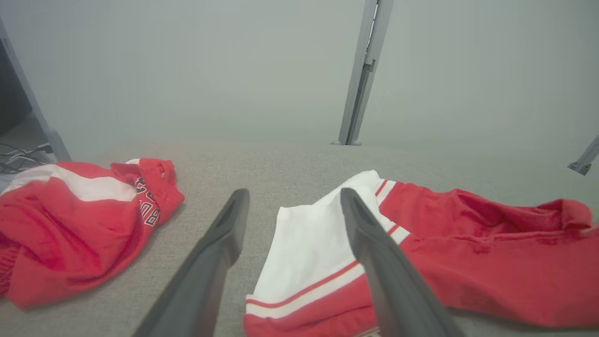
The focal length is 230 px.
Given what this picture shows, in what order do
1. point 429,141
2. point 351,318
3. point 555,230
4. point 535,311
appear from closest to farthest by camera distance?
point 351,318, point 535,311, point 555,230, point 429,141

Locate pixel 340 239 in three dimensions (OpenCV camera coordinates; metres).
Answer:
(0.036, 0.052, 0.201)

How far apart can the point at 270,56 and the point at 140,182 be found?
0.525 m

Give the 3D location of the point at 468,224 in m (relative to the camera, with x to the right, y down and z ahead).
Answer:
(0.202, 0.054, 0.271)

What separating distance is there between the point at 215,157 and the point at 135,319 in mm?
257

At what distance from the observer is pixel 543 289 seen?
0.189 meters

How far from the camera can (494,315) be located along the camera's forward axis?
19.7cm

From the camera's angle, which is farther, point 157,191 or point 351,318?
point 157,191

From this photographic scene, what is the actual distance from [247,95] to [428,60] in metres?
0.544

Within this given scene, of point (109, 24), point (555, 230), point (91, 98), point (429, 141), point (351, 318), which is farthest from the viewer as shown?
point (429, 141)

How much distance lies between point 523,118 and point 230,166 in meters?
0.997

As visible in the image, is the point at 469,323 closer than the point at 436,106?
Yes

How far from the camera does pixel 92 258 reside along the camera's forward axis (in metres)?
0.188

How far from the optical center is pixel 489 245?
0.222 meters

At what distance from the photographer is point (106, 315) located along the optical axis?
173mm

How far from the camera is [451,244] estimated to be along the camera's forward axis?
0.211 m

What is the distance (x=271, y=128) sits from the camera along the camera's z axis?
0.750m

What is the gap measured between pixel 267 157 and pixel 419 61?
575mm

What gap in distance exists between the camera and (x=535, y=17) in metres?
0.597

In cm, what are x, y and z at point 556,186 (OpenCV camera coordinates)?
(47.2, 1.3, 40.1)

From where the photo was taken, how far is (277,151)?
42.7 cm

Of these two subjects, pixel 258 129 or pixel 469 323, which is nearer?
pixel 469 323

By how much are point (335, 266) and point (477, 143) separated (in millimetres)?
914
